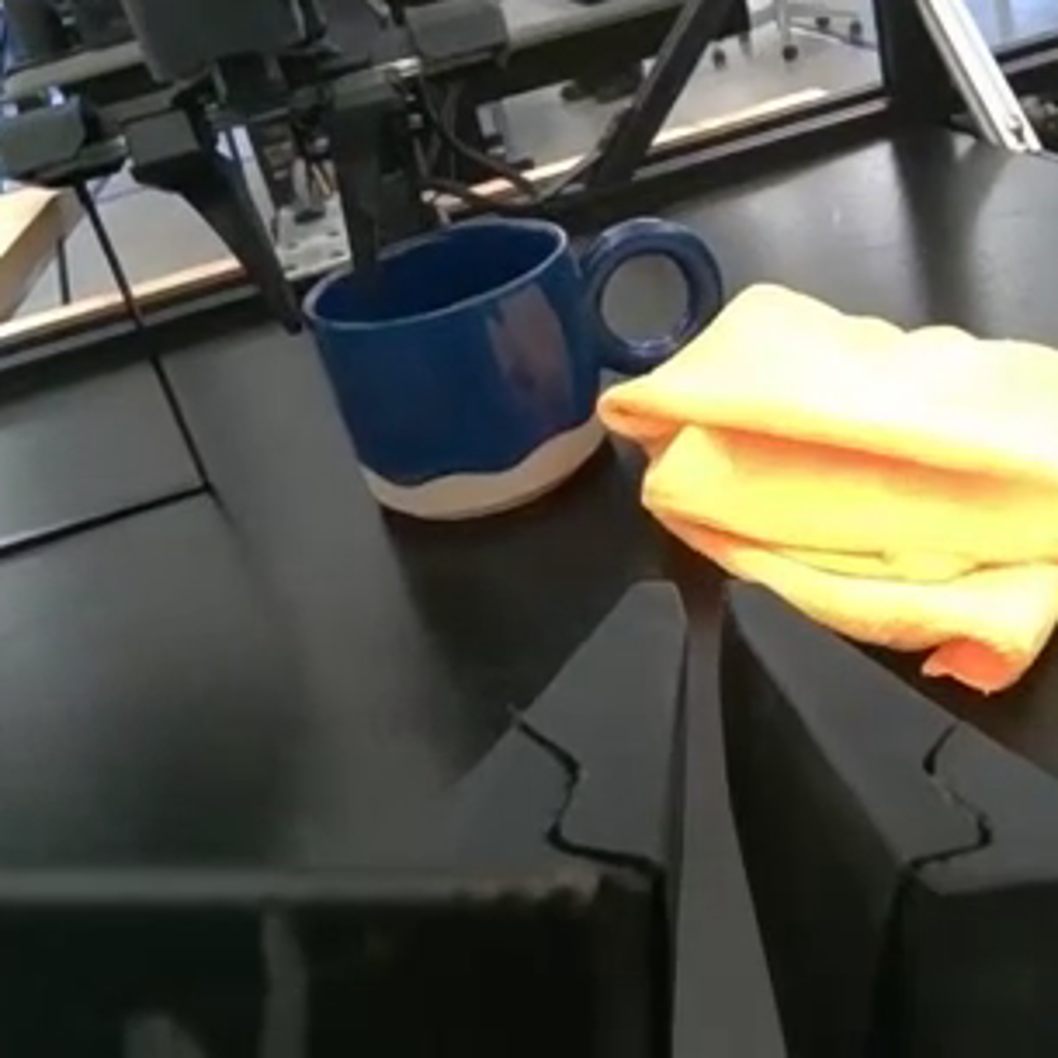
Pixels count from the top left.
How wide must the gripper open to fit around the dark blue mug at (463, 334) (inches)?
Approximately 6.1 inches.
